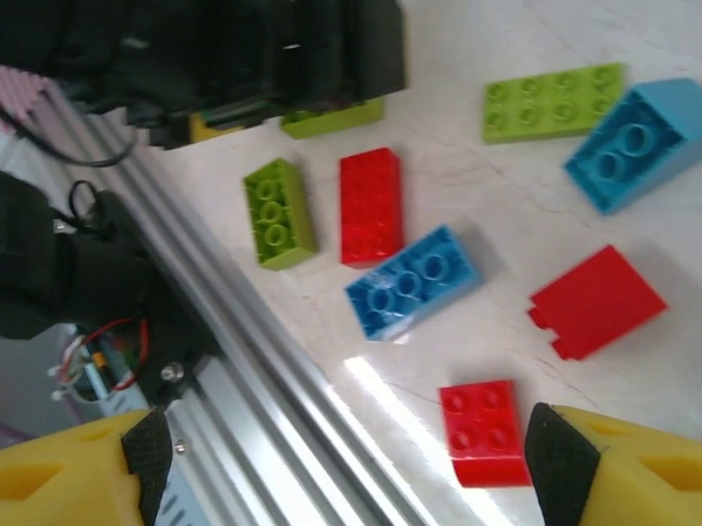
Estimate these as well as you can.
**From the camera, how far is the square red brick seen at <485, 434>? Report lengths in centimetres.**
20.3 centimetres

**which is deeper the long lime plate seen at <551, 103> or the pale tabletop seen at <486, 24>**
the pale tabletop

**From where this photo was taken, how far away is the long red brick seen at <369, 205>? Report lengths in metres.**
0.254 metres

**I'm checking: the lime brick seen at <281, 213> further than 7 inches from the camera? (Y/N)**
Y

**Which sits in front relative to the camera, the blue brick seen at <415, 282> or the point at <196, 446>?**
the blue brick seen at <415, 282>

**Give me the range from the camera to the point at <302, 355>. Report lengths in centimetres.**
27.9 centimetres

